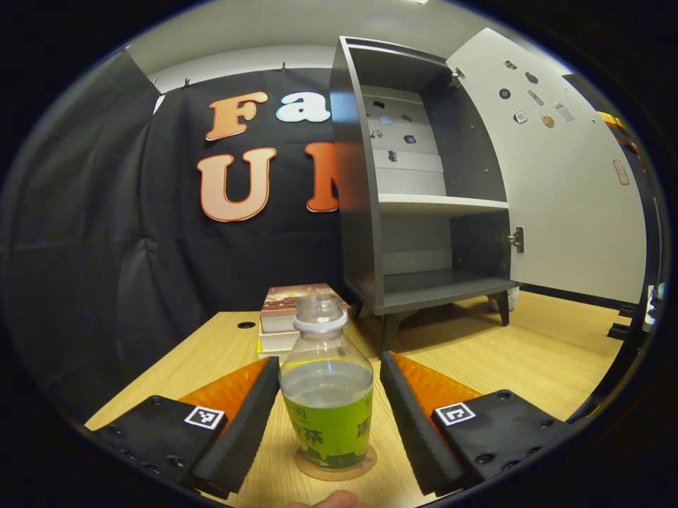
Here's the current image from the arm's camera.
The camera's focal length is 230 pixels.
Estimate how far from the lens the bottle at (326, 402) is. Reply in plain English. 9 cm from the camera.
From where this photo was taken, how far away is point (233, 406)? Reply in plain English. Its depth is about 7 cm.
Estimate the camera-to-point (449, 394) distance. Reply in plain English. 8 cm or so.
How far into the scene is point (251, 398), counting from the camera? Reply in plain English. Somewhere near 8 cm.
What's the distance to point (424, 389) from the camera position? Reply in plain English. The camera is 9 cm from point (424, 389).
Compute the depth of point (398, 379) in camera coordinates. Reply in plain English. Depth: 10 cm.
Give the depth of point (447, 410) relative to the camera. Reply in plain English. Approximately 6 cm.
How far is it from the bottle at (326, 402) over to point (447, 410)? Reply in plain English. Estimated: 6 cm.
